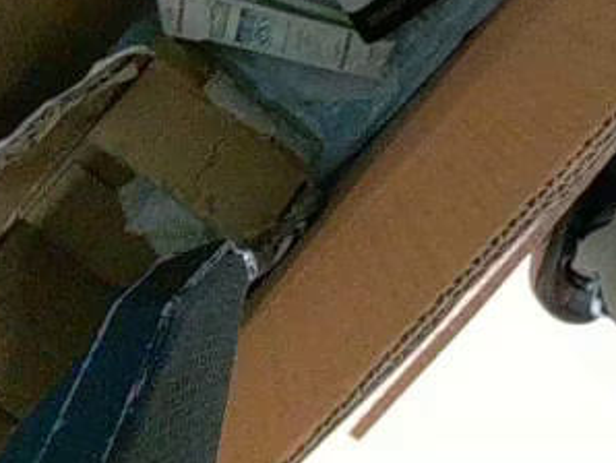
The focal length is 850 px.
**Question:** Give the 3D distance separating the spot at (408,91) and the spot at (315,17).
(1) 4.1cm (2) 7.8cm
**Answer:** (2) 7.8cm

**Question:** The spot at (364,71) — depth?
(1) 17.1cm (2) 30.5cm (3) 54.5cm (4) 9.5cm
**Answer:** (3) 54.5cm

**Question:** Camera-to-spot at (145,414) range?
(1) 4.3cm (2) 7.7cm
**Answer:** (2) 7.7cm

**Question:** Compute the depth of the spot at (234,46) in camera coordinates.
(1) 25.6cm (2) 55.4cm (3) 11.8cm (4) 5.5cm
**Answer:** (2) 55.4cm

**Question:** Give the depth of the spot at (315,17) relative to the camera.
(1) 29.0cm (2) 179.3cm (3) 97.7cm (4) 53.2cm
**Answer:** (4) 53.2cm

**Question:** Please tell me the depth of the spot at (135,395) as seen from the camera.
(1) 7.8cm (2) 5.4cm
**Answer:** (1) 7.8cm

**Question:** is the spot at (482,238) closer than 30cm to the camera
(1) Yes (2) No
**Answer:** (1) Yes

